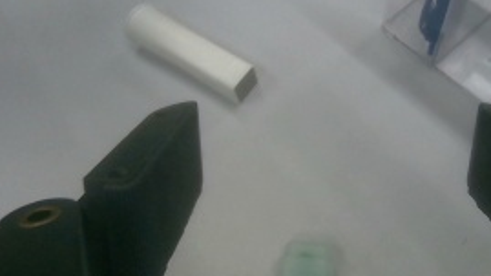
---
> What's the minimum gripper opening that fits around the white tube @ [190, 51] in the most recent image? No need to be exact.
23 mm
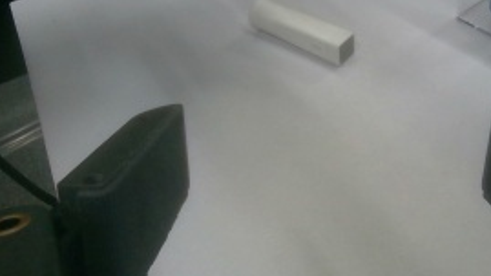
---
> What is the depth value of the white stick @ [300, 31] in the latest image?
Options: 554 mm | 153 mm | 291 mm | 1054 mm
291 mm
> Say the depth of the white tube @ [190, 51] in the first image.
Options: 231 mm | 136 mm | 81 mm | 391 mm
231 mm
